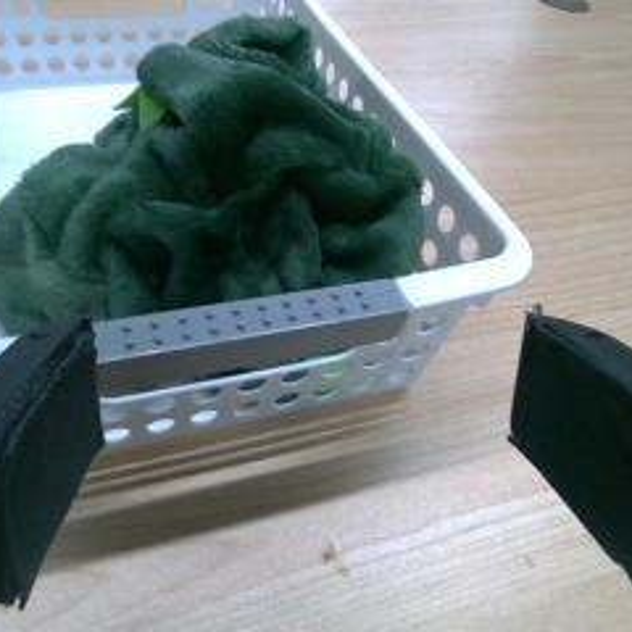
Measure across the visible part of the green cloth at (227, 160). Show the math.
Real span ≈ 13.3 cm
Endpoints: (9, 193), (387, 136)
Apparent span = √((387 − 9)² + (193 − 136)²) = 382 px
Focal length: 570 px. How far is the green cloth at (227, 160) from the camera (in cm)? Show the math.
Depth = focal length × real span ÷ apparent span = 570 × 13.3 ÷ 382 = 19.8 cm
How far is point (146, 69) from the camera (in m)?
0.185
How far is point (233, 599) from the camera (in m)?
0.165
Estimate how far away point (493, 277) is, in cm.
15.2
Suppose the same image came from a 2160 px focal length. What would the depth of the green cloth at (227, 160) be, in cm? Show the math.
Depth = focal length × real span ÷ apparent span = 2160 × 13.3 ÷ 382 = 75.2 cm
